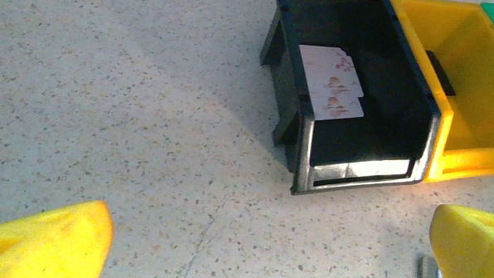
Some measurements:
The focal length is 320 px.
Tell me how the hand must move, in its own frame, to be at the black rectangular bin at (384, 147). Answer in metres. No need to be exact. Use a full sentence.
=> The fingertips will meet the black rectangular bin at (384, 147) after a gripper-frame move of 0.11 metres to the right, 0.11 metres down and 0.20 metres forward.
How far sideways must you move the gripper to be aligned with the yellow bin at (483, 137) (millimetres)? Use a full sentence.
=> The arm's lateral step to align the jaws with the yellow bin at (483, 137) is 232 millimetres to the right.
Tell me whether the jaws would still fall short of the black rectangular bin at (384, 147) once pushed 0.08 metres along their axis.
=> Yes
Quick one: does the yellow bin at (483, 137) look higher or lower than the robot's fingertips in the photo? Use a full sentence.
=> In the photo, the yellow bin at (483, 137) appears higher than the robot's fingertips.
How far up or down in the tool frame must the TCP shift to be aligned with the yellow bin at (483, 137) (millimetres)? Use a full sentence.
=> In the gripper's frame, the vertical correction needed to align with the yellow bin at (483, 137) is 118 millimetres down.
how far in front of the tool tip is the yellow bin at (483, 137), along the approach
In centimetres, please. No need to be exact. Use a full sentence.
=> In the gripper's forward direction, the gap from the tips to the yellow bin at (483, 137) measures 23 centimetres.
